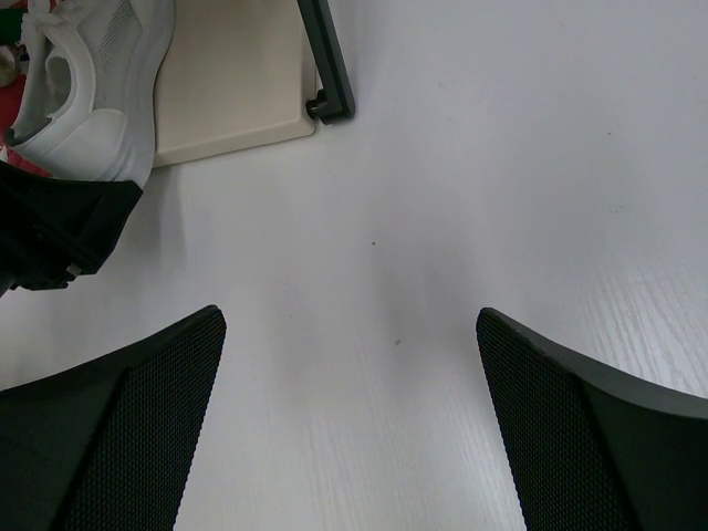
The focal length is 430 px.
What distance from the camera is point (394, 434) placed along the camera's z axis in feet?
0.935

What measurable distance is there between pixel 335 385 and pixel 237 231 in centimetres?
14.8

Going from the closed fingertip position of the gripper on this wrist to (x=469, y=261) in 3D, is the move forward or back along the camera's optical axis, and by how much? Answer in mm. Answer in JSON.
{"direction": "forward", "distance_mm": 134}

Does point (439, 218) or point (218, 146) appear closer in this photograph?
point (439, 218)

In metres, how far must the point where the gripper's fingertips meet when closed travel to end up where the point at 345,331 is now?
0.161

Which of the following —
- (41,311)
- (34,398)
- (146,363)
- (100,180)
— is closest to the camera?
(34,398)

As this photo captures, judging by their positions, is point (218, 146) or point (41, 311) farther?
point (41, 311)

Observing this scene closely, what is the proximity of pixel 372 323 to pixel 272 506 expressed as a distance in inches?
5.94

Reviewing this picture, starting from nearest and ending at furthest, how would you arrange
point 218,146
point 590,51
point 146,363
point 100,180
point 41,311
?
point 146,363 < point 590,51 < point 100,180 < point 218,146 < point 41,311

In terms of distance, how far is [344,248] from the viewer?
31.7cm

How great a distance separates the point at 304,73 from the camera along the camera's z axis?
32.2cm

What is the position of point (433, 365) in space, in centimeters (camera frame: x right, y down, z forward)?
(5.1, 6.5, 28.2)

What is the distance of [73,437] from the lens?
0.071 metres

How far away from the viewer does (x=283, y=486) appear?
0.308m

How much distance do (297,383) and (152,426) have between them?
223 mm

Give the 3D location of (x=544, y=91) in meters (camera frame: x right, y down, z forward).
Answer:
(0.124, -0.114, 0.281)

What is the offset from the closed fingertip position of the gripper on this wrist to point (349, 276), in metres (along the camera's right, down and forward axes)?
(-0.002, -0.010, 0.163)

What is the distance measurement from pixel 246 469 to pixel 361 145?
0.257 metres

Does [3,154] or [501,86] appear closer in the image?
[501,86]

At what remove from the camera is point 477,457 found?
0.869ft

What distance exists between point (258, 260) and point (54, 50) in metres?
0.207

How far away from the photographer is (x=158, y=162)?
0.375 m

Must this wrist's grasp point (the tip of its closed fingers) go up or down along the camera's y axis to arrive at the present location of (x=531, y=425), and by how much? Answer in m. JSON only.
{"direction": "down", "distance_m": 0.021}

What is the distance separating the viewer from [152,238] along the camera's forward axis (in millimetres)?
388

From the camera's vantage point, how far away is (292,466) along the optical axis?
0.308 meters

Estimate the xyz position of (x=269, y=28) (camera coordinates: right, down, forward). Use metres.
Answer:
(-0.068, -0.187, 0.339)

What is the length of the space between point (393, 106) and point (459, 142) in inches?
2.31
